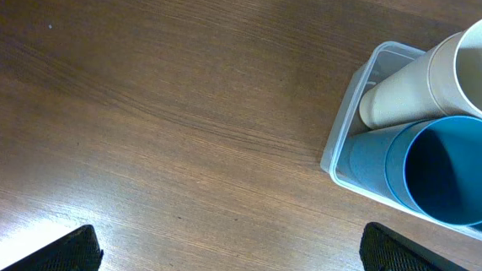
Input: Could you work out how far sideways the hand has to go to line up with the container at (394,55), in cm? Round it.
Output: right by 20
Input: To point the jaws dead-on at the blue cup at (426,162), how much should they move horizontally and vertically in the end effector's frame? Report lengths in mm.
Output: right by 225 and down by 88
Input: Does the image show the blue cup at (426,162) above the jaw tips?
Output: yes
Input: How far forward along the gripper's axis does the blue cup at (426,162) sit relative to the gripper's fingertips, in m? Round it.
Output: 0.20
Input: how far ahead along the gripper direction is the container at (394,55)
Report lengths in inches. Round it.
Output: 11
